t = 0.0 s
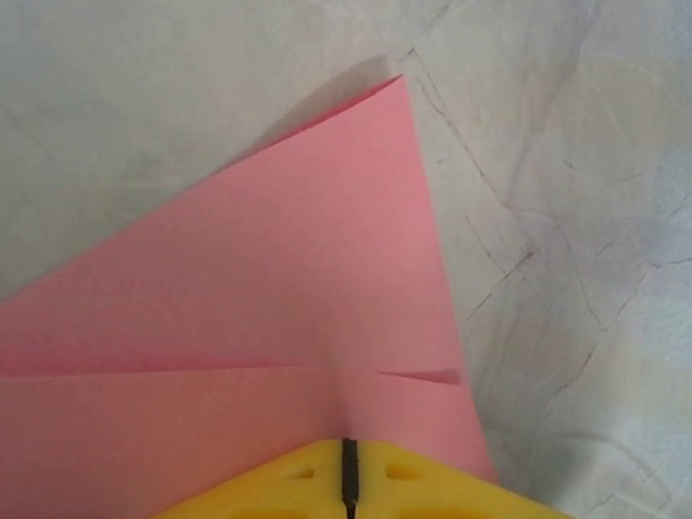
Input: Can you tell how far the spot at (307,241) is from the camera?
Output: 8.0 centimeters
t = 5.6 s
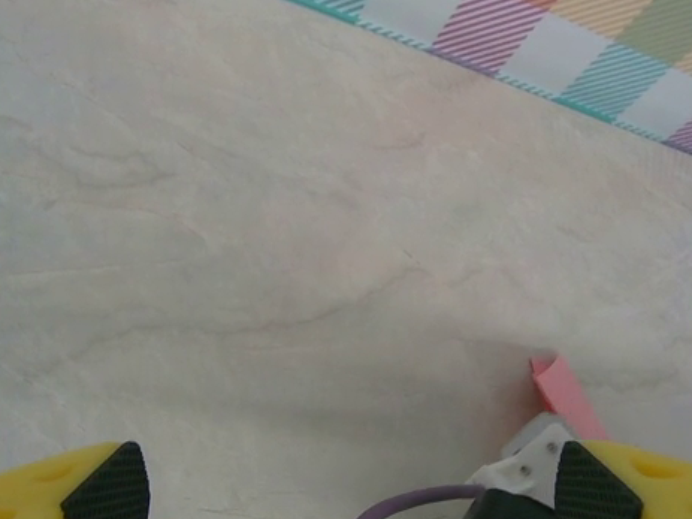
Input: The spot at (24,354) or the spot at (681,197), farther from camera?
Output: the spot at (681,197)
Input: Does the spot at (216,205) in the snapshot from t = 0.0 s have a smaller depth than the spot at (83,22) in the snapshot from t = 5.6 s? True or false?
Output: true
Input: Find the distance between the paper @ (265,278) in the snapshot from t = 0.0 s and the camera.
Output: 7.6 centimeters
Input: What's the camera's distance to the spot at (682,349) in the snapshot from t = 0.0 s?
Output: 23.5 centimeters
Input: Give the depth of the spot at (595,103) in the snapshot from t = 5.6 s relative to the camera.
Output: 70.5 centimeters
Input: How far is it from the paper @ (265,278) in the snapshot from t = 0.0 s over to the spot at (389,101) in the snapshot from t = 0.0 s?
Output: 3.3 centimeters
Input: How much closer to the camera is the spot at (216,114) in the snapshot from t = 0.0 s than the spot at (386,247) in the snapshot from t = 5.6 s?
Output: 39.9 centimeters
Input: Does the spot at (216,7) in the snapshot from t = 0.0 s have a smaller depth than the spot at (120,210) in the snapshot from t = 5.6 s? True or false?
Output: true
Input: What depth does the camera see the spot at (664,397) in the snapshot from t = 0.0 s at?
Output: 22.9 centimeters
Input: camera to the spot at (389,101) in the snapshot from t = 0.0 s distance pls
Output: 8.6 centimeters
